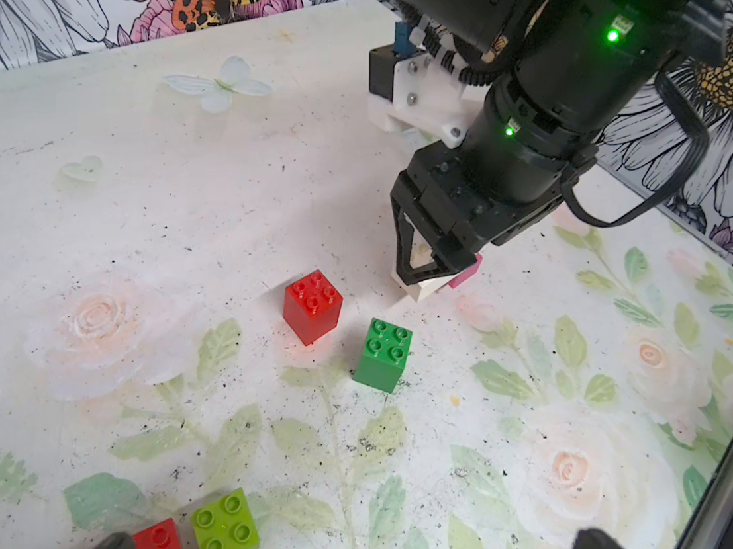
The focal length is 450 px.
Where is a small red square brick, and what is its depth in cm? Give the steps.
Location: (314, 301)
Edge pixels: (295, 282), (329, 330)
Apparent size = sqrt((329 - 295)^2 + (330 - 282)^2) = 59 px
Physical size ≈ 4.3 cm
Depth = focal length * physical size / apparent size = 450 * 4.3 / 59 = 32.8 cm
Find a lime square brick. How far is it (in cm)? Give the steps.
Location: (226, 530)
Edge pixels: (196, 541), (253, 521)
Apparent size = sqrt((253 - 196)^2 + (541 - 521)^2) = 60 px
Physical size ≈ 3.2 cm
Depth = focal length * physical size / apparent size = 450 * 3.2 / 60 = 24.0 cm
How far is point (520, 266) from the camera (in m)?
0.434
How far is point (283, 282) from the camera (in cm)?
37.6
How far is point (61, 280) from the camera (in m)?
0.340
